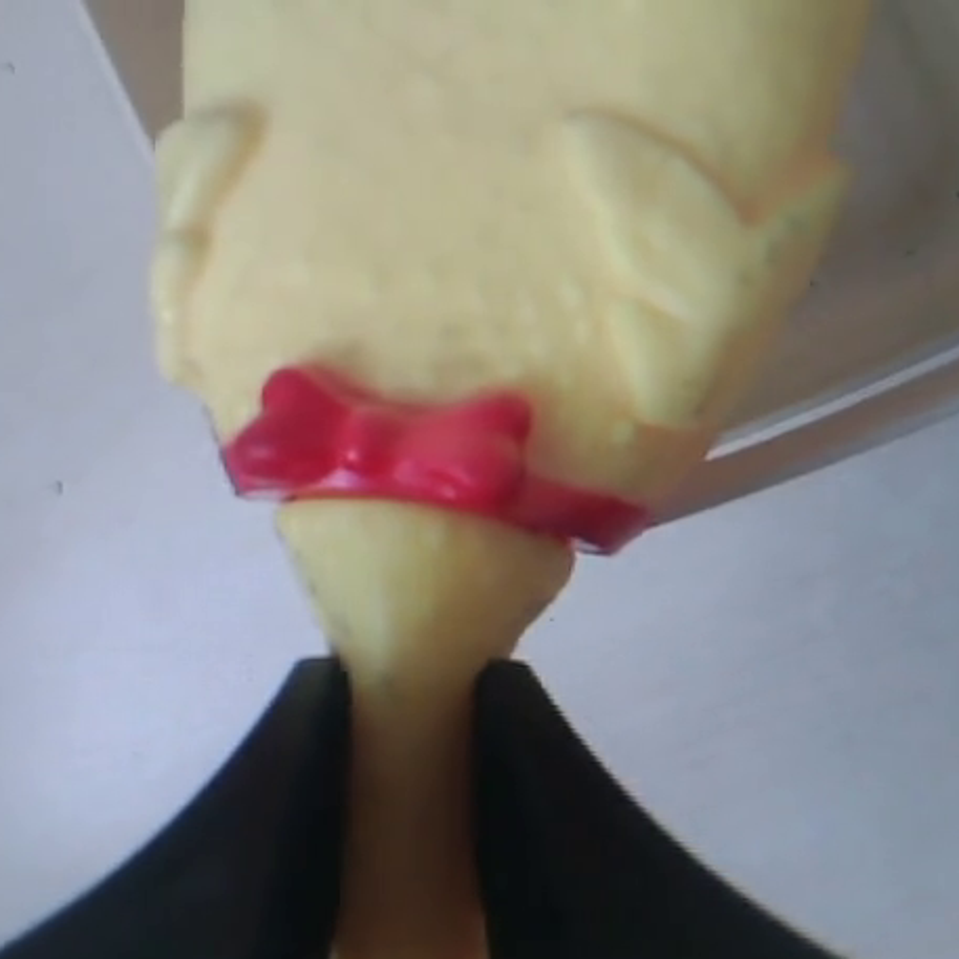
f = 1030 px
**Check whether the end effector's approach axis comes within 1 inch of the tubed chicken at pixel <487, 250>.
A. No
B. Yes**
A

